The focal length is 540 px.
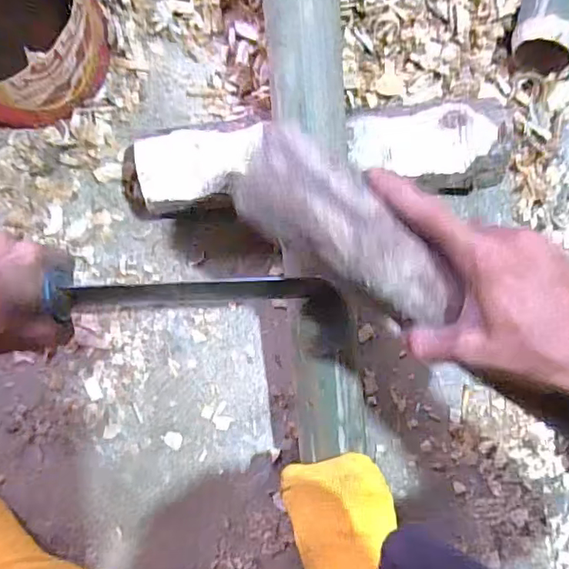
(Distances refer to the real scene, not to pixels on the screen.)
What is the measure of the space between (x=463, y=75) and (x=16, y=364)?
475 millimetres

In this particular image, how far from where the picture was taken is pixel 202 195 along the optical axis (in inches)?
17.47

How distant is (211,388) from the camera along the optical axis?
49.2 centimetres

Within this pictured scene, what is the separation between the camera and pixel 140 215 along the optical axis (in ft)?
1.60

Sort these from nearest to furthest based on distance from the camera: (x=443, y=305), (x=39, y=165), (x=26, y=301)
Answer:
(x=443, y=305) → (x=26, y=301) → (x=39, y=165)

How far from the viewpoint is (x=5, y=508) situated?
0.47m

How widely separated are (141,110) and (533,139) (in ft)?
1.17

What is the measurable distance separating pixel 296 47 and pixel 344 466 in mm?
315

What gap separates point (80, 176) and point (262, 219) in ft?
0.79

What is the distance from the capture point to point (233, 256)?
1.616ft

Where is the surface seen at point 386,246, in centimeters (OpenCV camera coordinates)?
(5.7, -2.1, 29.7)

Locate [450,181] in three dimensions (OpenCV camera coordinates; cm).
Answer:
(14.0, -8.7, 45.2)

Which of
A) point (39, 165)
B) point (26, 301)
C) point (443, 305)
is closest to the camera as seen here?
point (443, 305)

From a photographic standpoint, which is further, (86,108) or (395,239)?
(86,108)

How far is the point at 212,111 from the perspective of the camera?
19.48 inches

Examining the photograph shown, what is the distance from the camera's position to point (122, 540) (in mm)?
483

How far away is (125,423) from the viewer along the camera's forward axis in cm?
48.6

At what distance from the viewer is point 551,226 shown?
490mm

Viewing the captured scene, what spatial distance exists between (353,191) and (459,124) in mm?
189

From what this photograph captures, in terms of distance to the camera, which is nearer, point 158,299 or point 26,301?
point 26,301

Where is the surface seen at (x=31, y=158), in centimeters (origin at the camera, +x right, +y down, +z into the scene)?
(-21.8, -10.8, 47.7)

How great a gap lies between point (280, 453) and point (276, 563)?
0.10 metres
